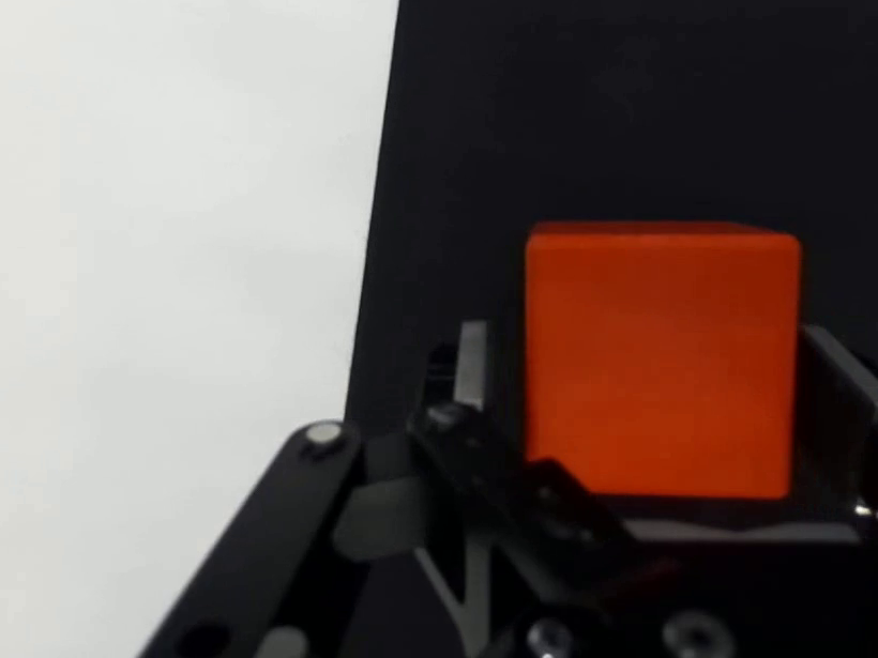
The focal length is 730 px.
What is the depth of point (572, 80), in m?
0.181
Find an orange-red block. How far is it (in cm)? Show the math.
Location: (660, 297)
Endpoints: (525, 354), (793, 362)
Apparent span = √((793 - 525)² + (362 - 354)²) = 268 px
Physical span ≈ 4.9 cm
Depth = focal length · physical span / apparent span = 730 · 4.9 / 268 = 13.3 cm
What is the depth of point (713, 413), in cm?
13.8
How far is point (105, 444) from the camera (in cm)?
20.3
